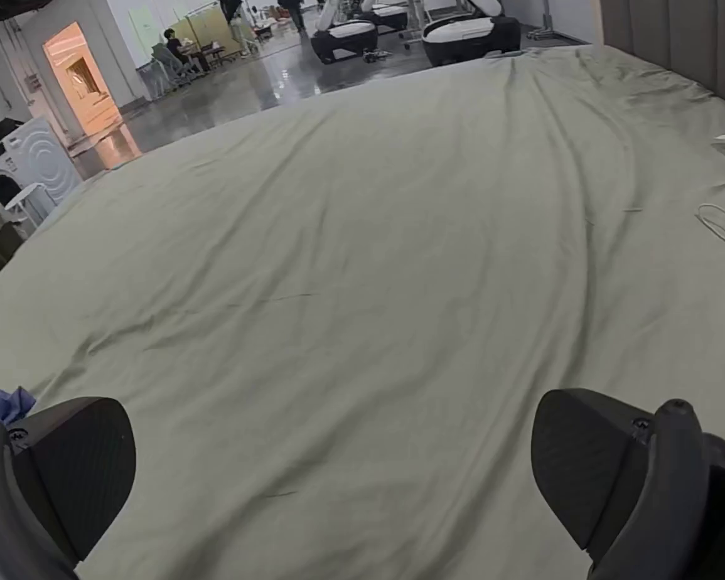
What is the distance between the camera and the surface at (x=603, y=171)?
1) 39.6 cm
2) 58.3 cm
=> 1
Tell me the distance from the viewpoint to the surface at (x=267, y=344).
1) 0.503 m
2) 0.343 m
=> 2
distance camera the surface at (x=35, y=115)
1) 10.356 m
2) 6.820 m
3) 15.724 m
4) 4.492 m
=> 4
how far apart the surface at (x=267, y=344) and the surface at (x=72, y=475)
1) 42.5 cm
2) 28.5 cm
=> 2
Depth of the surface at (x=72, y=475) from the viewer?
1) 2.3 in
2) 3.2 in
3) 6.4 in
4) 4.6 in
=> 1
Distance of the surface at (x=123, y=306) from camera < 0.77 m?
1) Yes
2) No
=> 1
